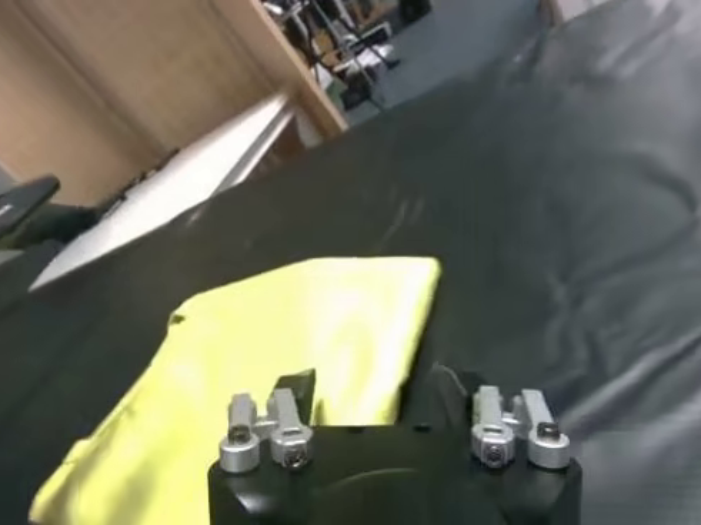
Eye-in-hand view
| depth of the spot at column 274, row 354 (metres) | 0.319 |
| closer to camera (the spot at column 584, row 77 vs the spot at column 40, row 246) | spot at column 584, row 77 |
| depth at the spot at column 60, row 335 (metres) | 0.757 |
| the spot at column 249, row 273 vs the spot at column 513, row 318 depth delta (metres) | 0.246 |
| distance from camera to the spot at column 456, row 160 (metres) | 0.401 |
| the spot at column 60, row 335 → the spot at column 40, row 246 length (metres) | 0.988 |
